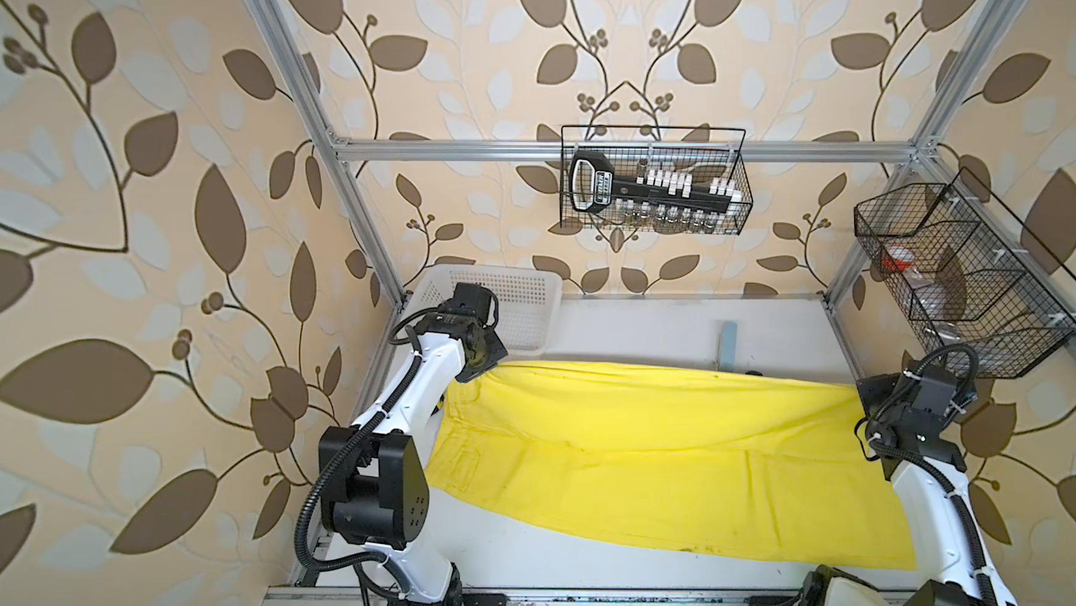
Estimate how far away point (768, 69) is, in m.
0.834
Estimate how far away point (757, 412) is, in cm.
88.2
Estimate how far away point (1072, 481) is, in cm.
65.9
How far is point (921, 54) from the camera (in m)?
0.813
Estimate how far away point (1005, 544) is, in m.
0.758
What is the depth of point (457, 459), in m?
0.931
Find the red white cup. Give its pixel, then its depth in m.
(899, 258), 0.823 m
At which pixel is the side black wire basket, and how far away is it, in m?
(982, 298), 0.746 m
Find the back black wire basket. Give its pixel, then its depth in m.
(688, 178), 0.829 m
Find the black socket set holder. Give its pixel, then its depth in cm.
(594, 183), 86.2 cm
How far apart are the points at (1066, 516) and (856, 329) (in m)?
0.616
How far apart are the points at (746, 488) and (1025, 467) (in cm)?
42.8
